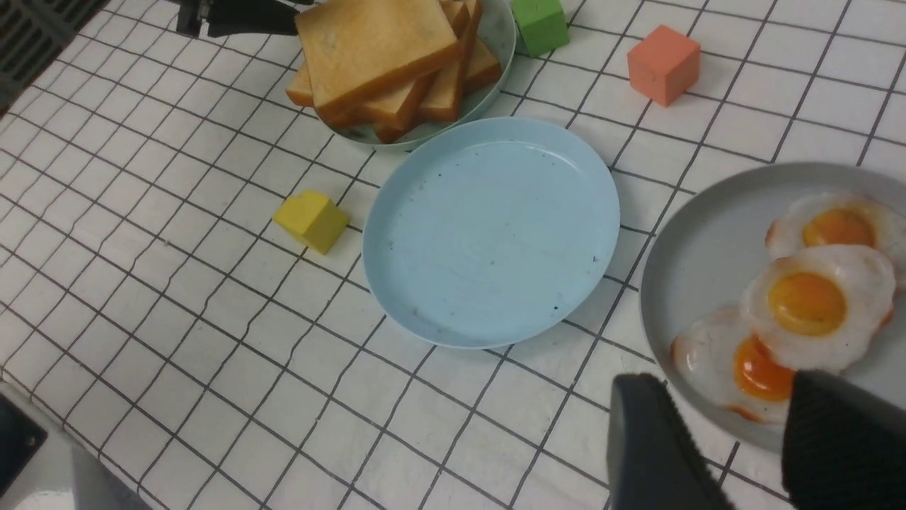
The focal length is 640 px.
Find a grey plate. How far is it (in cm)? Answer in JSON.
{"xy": [709, 257], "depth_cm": 41.0}
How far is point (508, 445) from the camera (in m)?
0.396
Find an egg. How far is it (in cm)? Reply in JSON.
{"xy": [725, 365], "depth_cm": 37.2}
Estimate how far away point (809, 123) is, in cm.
43.4
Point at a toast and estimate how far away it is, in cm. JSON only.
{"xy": [376, 41], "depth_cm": 50.4}
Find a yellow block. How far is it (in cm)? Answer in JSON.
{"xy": [309, 217], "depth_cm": 48.5}
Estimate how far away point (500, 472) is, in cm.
39.0
